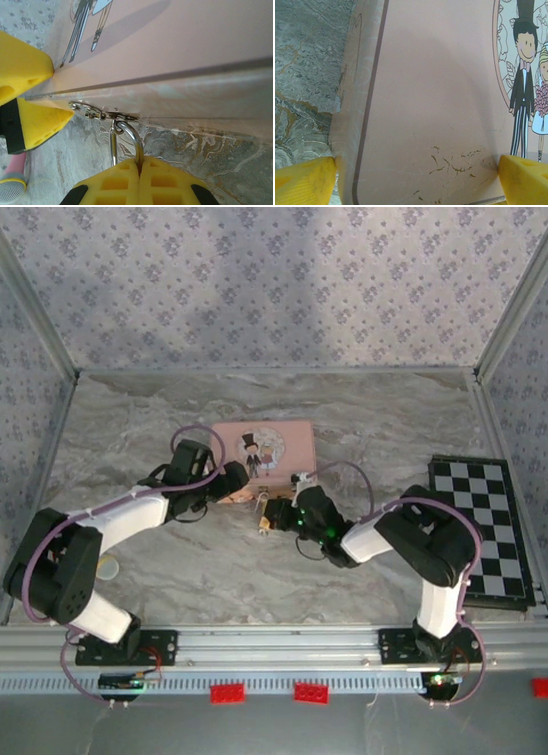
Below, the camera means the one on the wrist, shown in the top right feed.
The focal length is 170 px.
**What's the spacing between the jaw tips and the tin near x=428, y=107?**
Approx. 0.038 metres

